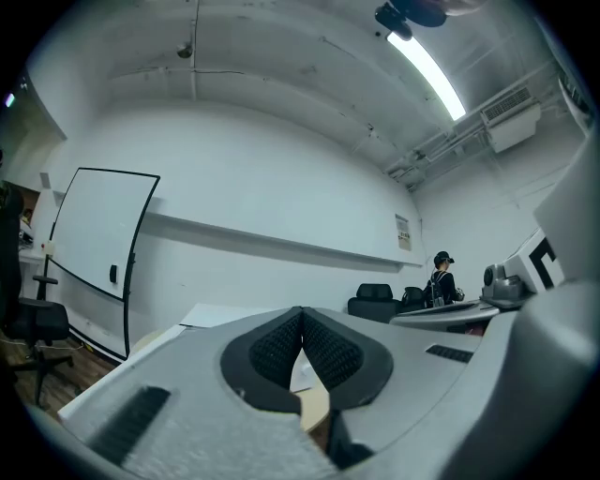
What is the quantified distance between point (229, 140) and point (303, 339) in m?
1.675

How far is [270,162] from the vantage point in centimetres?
128.0

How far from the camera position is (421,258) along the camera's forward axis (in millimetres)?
2089

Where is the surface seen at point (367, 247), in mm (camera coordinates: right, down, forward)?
(767, 110, 1521)

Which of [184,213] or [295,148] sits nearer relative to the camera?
[184,213]

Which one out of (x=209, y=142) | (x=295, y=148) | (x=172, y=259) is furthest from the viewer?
(x=295, y=148)

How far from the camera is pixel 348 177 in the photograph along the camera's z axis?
166.6 centimetres

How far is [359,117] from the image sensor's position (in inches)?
56.41

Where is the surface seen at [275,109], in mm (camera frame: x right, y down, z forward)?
(-315, -1597, 1372)

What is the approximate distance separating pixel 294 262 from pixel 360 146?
1818 mm

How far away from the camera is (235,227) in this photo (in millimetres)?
1035

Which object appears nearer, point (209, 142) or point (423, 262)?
point (209, 142)

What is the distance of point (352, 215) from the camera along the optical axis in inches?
60.46

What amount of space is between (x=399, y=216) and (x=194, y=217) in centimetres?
267.2

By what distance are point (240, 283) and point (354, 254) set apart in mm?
1161

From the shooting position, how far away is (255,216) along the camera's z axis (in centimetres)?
111.3

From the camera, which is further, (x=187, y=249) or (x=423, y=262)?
(x=423, y=262)

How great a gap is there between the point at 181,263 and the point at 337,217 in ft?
4.894

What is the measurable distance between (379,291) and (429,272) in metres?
1.910

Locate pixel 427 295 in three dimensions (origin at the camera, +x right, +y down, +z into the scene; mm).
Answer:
(1252, 571, 1069)

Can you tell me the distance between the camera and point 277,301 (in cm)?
112.7

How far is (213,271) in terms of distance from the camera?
1002 millimetres

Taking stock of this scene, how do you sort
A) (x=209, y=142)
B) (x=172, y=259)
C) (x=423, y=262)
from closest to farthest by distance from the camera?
(x=172, y=259) → (x=209, y=142) → (x=423, y=262)
